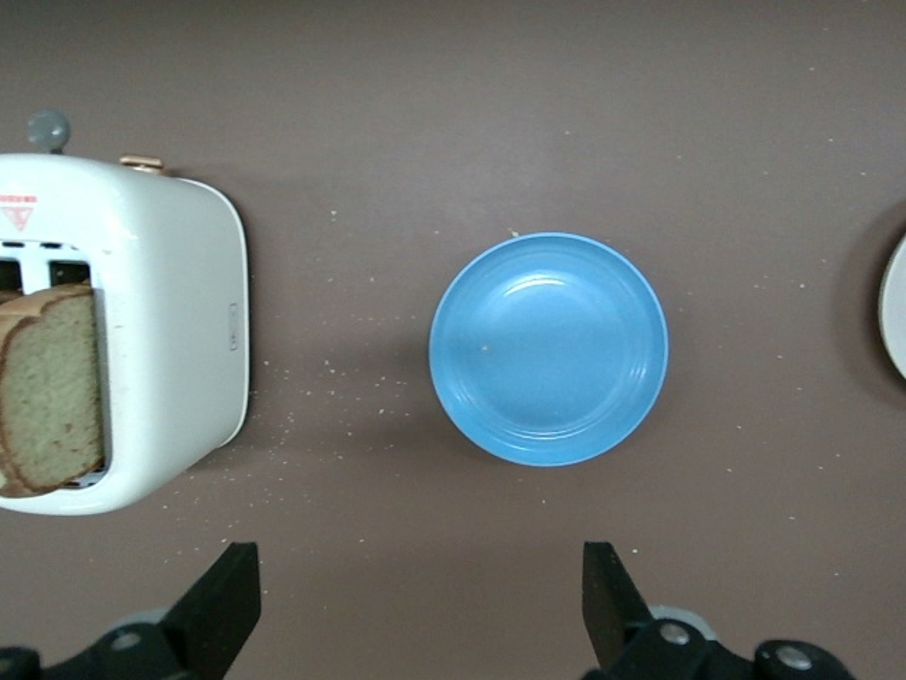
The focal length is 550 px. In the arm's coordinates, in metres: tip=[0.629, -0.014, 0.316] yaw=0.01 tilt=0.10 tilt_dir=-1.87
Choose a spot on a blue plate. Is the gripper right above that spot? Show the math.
Blue plate: pixel (548, 347)
Spot straight below the gripper: (457, 351)
Error right in the image ~ 0.079 m
Error up in the image ~ 0.001 m
Image right, in the arm's axes = (cos(yaw), sin(yaw)) = (cos(0.01), sin(0.01)) = (1.000, 0.010)
Image up, in the arm's axes = (-sin(yaw), cos(yaw)) = (-0.010, 1.000)
Move = error right * image right + error up * image up = 0.079 * (1.000, 0.010) + 0.001 * (-0.010, 1.000) = (0.079, 0.002) m
New position = tip + move = (0.629, -0.014) + (0.079, 0.002) = (0.708, -0.012) m
Distance to move = sqrt(0.079**2 + 0.002**2) = 0.079 m
Lined up (within 0.02 m)? 0.079 >= 0.02, so no
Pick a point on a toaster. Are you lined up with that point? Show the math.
Toaster: pixel (156, 240)
Spot straight below the gripper: (457, 351)
Error right in the image ~ -0.177 m
Error up in the image ~ 0.098 m
Image right, in the arm's axes = (cos(yaw), sin(yaw)) = (cos(0.01), sin(0.01)) = (1.000, 0.010)
Image up, in the arm's axes = (-sin(yaw), cos(yaw)) = (-0.010, 1.000)
Move = error right * image right + error up * image up = -0.177 * (1.000, 0.010) + 0.098 * (-0.010, 1.000) = (-0.178, 0.096) m
New position = tip + move = (0.629, -0.014) + (-0.178, 0.096) = (0.451, 0.082) m
Distance to move = sqrt((-0.178)**2 + 0.096**2) = 0.202 m
Lined up (within 0.02 m)? 0.202 >= 0.02, so no
